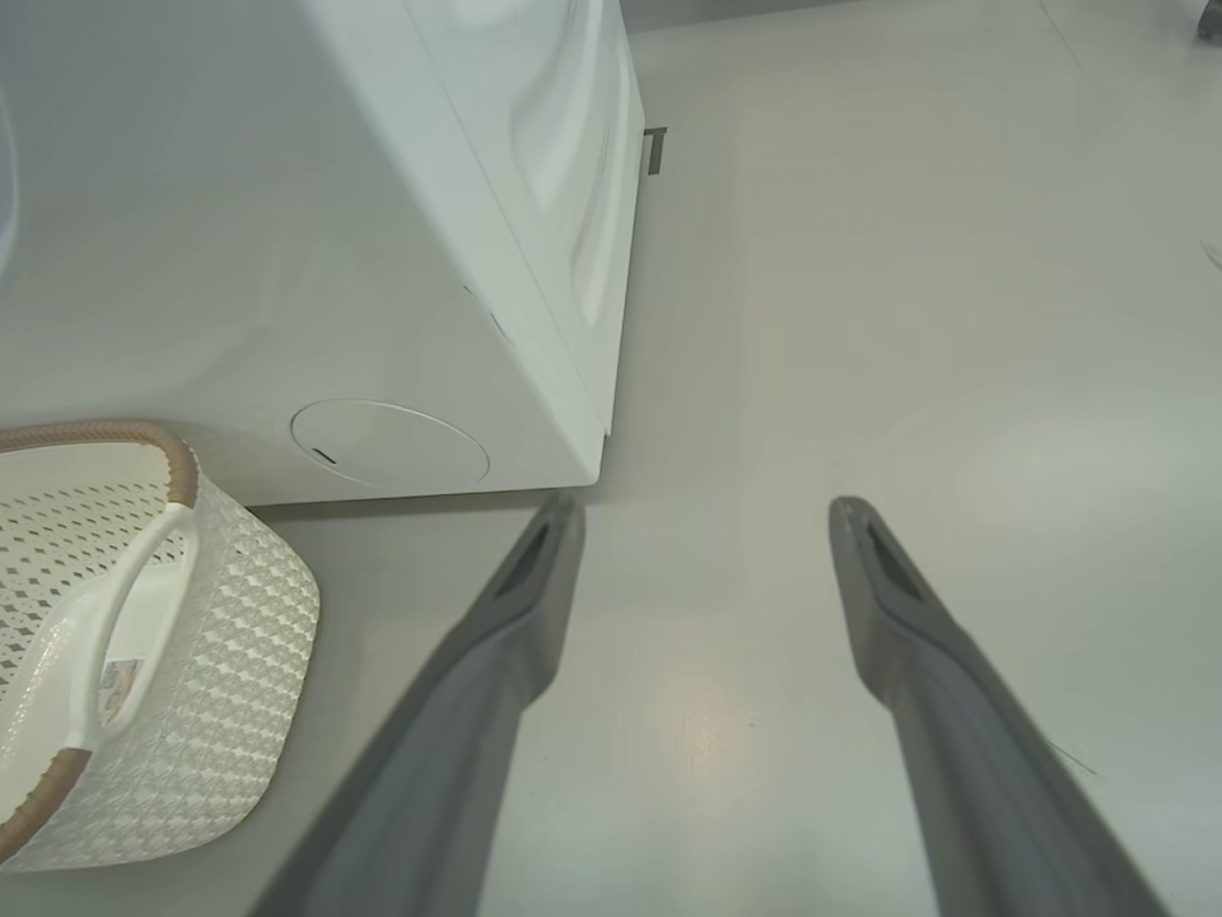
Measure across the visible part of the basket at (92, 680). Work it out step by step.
Real span ~ 23.3 cm
Opposite edges: (92, 423), (92, 865)
Span in pixels = 865 - 423 = 442 px
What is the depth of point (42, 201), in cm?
22.4
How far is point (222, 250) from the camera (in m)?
0.246
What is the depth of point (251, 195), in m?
0.225
